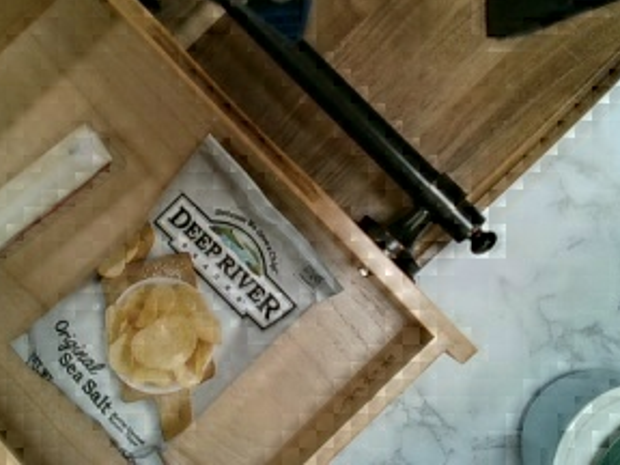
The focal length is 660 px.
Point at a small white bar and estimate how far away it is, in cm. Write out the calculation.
Pixel: (26, 196)
Opposite edges: (14, 178), (42, 214)
Apparent size = √((42 - 14)² + (214 - 178)²) = 46 px
Physical size ≈ 2.9 cm
Depth = focal length × physical size / apparent size = 660 × 2.9 / 46 = 41.6 cm
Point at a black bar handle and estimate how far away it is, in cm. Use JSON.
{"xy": [358, 128], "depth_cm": 39.2}
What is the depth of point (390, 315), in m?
0.44
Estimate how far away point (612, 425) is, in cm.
35.8
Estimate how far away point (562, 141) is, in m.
0.45
